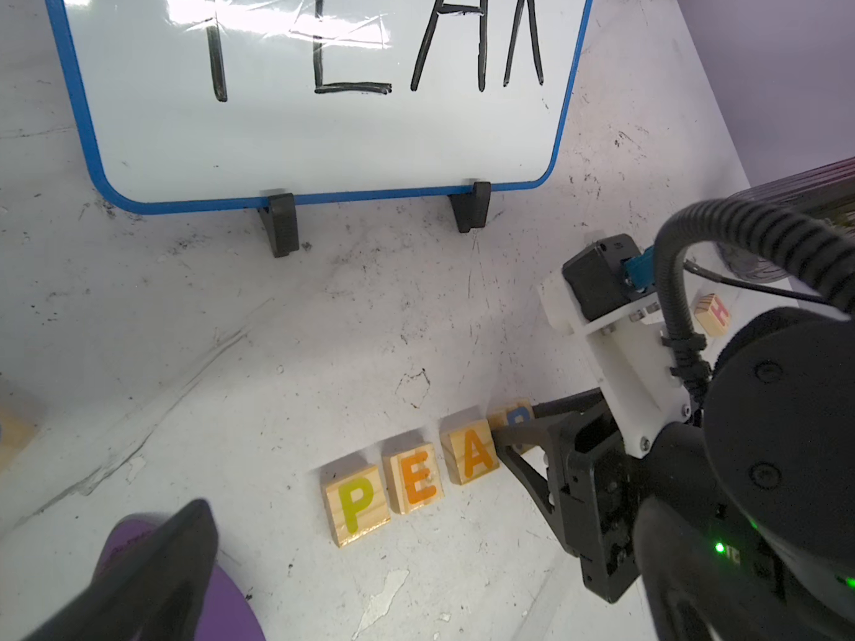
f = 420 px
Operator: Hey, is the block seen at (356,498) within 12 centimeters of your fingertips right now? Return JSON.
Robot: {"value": false}
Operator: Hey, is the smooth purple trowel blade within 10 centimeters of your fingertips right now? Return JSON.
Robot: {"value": false}
